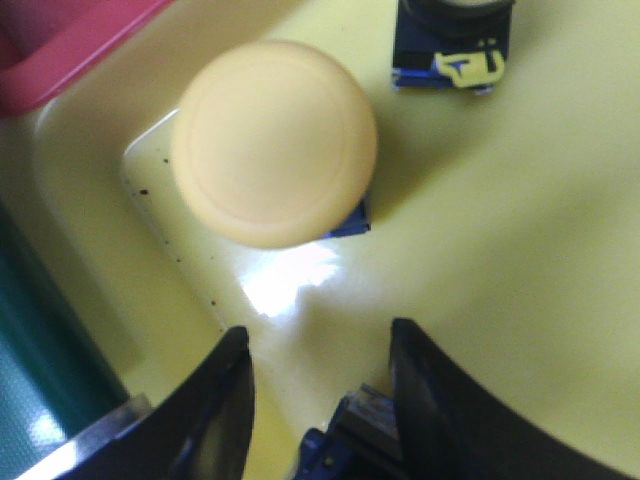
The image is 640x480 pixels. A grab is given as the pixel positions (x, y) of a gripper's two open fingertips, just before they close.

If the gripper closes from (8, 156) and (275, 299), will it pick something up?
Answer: No

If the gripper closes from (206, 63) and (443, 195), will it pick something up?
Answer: Yes

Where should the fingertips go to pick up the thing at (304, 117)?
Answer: [[216, 267], [381, 64]]

